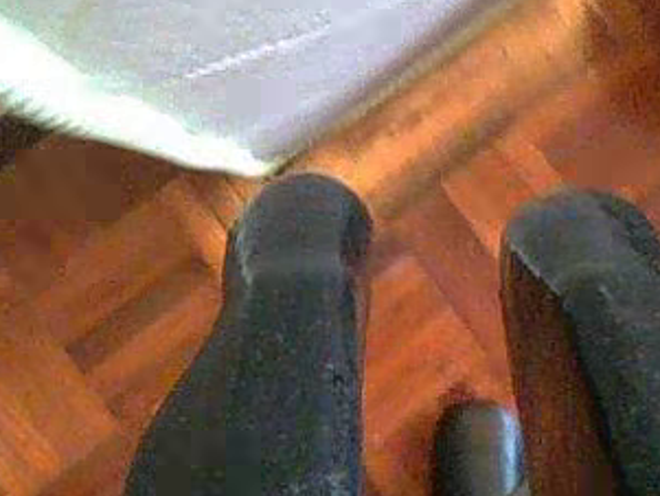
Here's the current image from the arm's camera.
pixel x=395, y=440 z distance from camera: 26.8 inches
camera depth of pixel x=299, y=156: 26.6 inches
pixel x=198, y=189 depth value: 26.3 inches
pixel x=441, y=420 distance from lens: 26.7 inches
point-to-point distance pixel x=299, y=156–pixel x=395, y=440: 8.8 inches
